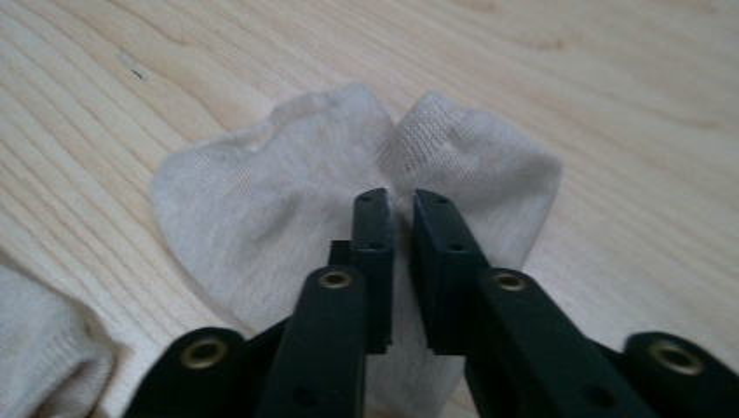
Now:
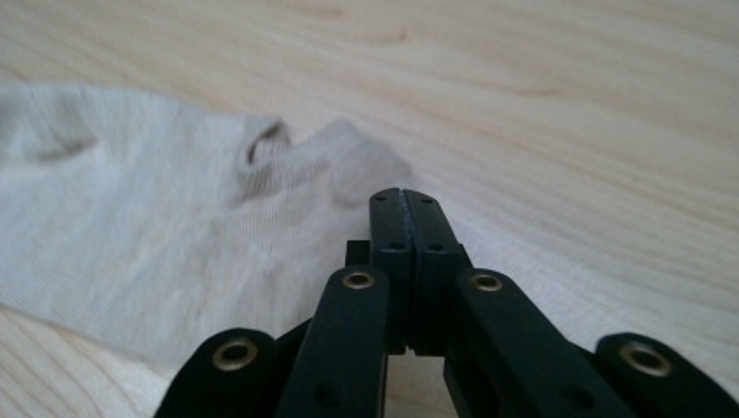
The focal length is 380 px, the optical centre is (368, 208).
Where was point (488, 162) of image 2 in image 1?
[653, 190]
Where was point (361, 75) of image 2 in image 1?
[521, 81]
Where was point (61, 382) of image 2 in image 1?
hidden
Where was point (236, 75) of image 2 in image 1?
[391, 61]
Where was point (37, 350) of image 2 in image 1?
hidden
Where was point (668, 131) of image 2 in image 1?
out of view
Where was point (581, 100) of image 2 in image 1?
out of view
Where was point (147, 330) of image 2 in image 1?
hidden
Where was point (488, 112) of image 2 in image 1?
[650, 137]
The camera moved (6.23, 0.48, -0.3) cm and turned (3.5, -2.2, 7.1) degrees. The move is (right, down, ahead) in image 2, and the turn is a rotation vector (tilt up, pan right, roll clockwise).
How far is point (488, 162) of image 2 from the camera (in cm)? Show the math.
Same point in image 1: (653, 190)
Lens distortion: small
With the camera's turn undone = (653, 190) rotated by (-3.5, 2.2, -7.1) degrees = (672, 176)
Disparity in x = 672 − 488 = 184 px
Pixels from centre = 672 − 368 = 304 px
Depth = (focal length × move right − pixels from centre × move ahead) ÷ disparity = (380 × 6.23 − 304 × (-0.3)) ÷ 184 = (2367.4 − (-91.2)) ÷ 184 = 2458.6 ÷ 184 = 13.4 cm
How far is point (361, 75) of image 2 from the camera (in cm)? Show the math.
Same point in image 1: (521, 81)
Lens distortion: small
With the camera's turn undone = (521, 81) rotated by (-3.5, 2.2, -7.1) degrees = (519, 86)
Disparity in x = 519 − 361 = 158 px
Pixels from centre = 519 − 368 = 151 px
Depth = (focal length × move right − pixels from centre × move ahead) ÷ disparity = (380 × 6.23 − 151 × (-0.3)) ÷ 158 = (2367.4 − (-45.3)) ÷ 158 = 2412.7 ÷ 158 = 15.3 cm
